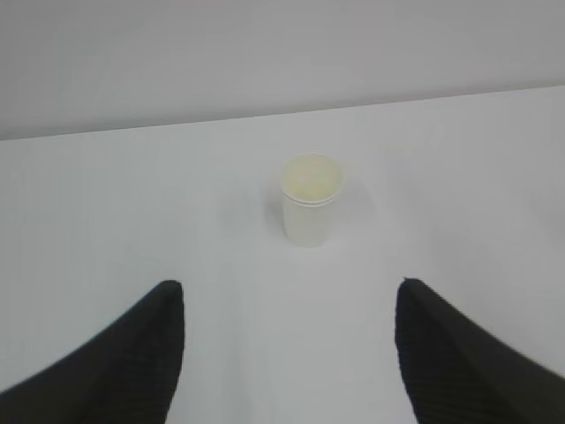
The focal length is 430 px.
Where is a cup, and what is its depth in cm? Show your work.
Location: (311, 177)
Endpoints: (312, 153), (312, 246)
Apparent size = 246 - 153 = 93 px
Actual size ≈ 10.3 cm
Depth = focal length × actual size / apparent size = 430 × 10.3 / 93 = 47.6 cm
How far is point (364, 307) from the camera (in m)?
0.43
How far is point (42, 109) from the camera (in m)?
0.62
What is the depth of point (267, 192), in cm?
54.3
